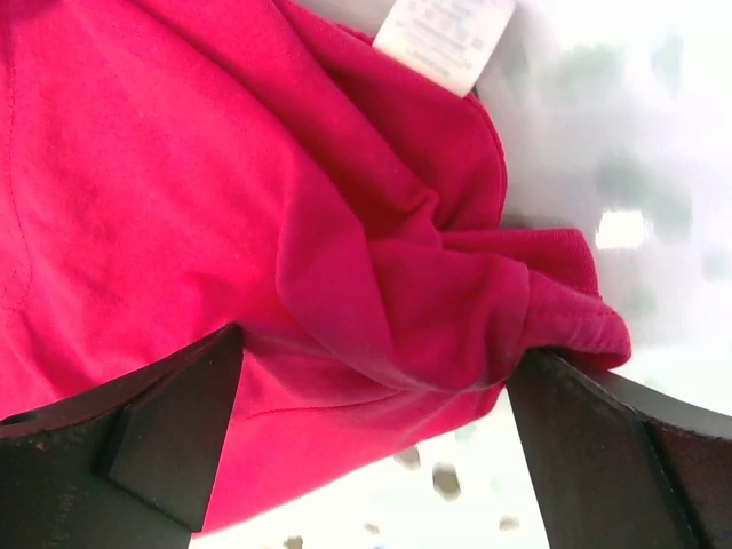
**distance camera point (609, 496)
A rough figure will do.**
~8 centimetres

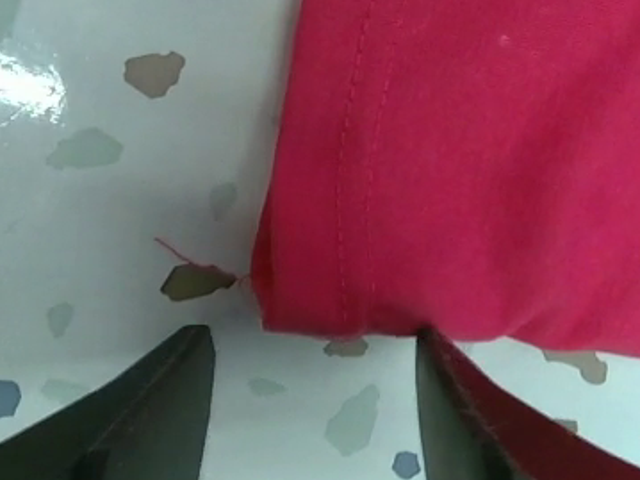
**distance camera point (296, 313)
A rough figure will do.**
~15 centimetres

